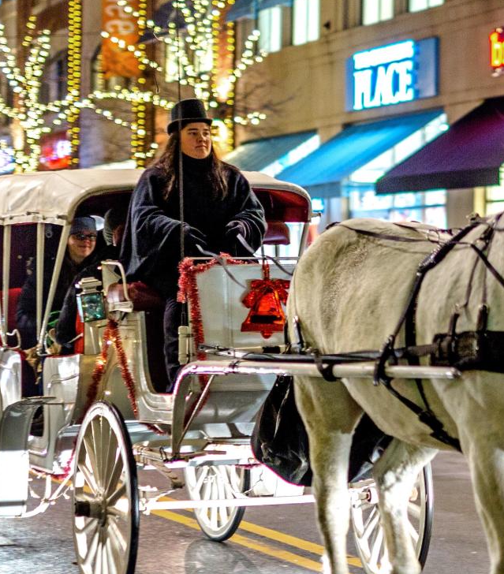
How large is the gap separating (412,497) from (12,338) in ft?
11.3

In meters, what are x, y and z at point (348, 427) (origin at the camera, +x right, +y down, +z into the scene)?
(0.44, 0.64, 7.10)

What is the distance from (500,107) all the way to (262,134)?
8.17 meters

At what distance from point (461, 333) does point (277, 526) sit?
5097 millimetres

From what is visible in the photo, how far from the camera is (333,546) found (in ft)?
22.6

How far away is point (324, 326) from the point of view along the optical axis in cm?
716

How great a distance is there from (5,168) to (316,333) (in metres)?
38.9

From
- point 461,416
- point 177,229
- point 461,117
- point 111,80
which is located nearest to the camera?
point 461,416

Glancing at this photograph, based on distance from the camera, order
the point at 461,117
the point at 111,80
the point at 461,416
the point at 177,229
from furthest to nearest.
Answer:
the point at 111,80
the point at 461,117
the point at 177,229
the point at 461,416

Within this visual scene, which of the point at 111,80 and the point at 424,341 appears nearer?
the point at 424,341

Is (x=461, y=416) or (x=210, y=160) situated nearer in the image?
(x=461, y=416)

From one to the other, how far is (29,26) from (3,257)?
34822 mm

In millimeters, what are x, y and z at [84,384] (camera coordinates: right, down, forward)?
(-928, 542, 8807)

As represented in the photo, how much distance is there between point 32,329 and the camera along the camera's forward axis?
1040 cm

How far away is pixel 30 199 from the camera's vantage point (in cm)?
972

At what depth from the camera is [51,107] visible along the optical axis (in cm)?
4107

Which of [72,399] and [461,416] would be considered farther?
[72,399]

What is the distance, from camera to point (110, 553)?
760 centimetres

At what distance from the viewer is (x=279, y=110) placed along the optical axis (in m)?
30.9

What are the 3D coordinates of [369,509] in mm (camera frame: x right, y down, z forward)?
(630, 1195, 8418)

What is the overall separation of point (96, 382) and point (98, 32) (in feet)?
105

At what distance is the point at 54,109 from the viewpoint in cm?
4160

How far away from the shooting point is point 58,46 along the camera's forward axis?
42907 millimetres
